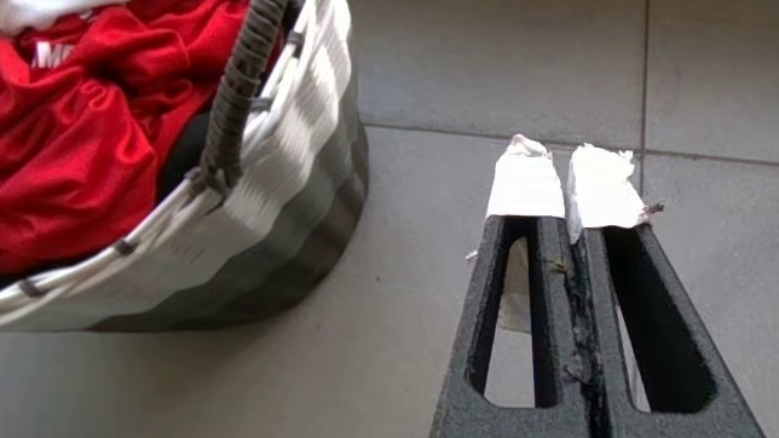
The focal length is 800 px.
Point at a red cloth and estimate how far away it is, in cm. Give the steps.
Pixel: (32, 145)
Edge pixels: (47, 29), (95, 250)
Size in pixels = √((95 - 47)² + (250 - 29)²) = 226 px
Physical size ≈ 10.1 cm
Depth = focal length · physical size / size in pixels = 800 · 10.1 / 226 = 35.8 cm
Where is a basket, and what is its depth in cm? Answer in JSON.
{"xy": [235, 246], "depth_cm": 43.9}
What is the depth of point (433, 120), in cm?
74.2
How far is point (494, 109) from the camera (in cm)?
74.5
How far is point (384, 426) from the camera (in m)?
0.653
